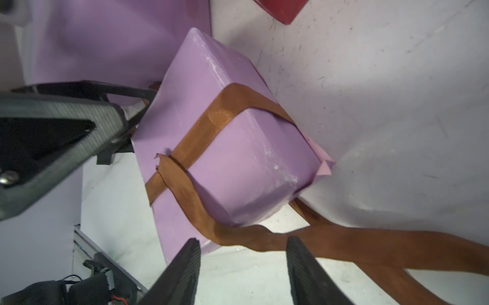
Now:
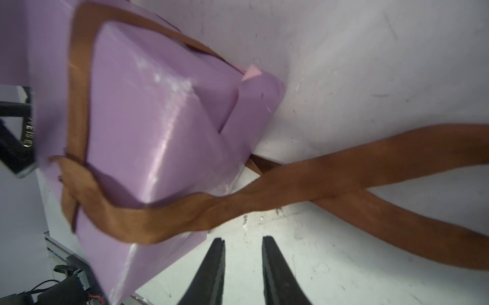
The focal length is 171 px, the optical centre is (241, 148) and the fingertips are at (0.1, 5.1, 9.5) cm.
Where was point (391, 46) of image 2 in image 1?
[442, 140]
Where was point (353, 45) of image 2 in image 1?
[409, 133]
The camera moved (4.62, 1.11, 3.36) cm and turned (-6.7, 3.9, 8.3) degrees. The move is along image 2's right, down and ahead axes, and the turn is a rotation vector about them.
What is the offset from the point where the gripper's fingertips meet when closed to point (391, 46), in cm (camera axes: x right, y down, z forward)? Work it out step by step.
Same point in image 1: (442, 140)
Lens distortion: small, but non-square pixels can throw off triangulation
Estimated depth ~ 8.4 cm
Right of the camera ~ 7.4 cm
Down from the camera ~ -4.7 cm
From the fingertips = (right, down, depth) - fingertips = (7.4, -4.7, 8.4) - (0.1, 5.1, 9.5) = (7.3, -9.8, -1.1) cm
Would the fingertips close on that exact spot? no
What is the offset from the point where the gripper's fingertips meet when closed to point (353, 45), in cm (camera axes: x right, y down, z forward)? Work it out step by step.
Same point in image 1: (409, 133)
Lens distortion: small, but non-square pixels can throw off triangulation
Estimated depth ~ 9.2 cm
Right of the camera ~ 6.0 cm
Down from the camera ~ -5.2 cm
From the fingertips = (right, down, depth) - fingertips = (6.0, -5.2, 9.2) - (0.1, 5.1, 9.5) = (5.9, -10.3, -0.3) cm
Would the fingertips close on that exact spot? no
